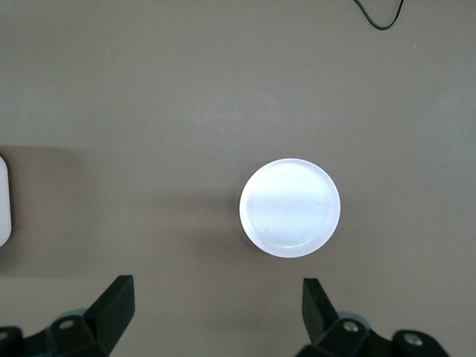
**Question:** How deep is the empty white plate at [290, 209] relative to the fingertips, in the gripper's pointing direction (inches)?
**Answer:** 14.8 inches

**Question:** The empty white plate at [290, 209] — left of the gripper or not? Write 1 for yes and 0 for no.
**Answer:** 0

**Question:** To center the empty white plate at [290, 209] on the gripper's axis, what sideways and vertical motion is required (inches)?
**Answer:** 4.3 inches right and 1.6 inches down

